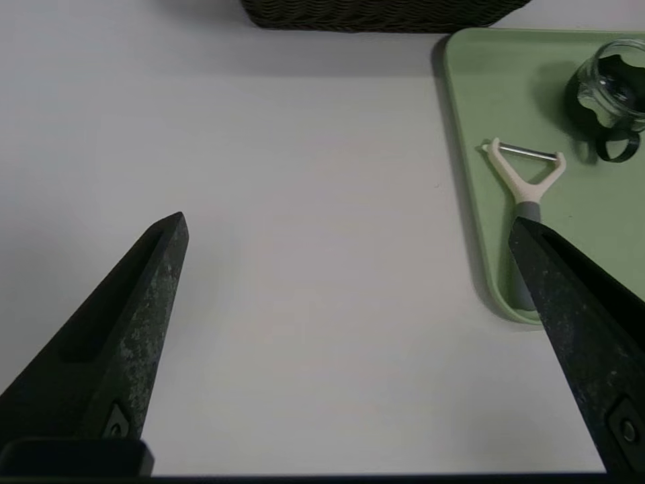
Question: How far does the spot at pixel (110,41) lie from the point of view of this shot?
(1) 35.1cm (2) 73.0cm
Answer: 1

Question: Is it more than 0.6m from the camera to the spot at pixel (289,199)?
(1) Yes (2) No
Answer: 2

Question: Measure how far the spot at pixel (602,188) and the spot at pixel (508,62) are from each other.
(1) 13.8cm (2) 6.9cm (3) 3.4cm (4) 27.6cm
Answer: 1

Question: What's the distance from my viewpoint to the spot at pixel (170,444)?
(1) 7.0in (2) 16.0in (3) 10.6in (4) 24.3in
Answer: 3

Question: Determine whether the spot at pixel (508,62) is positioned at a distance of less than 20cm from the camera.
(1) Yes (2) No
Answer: 2

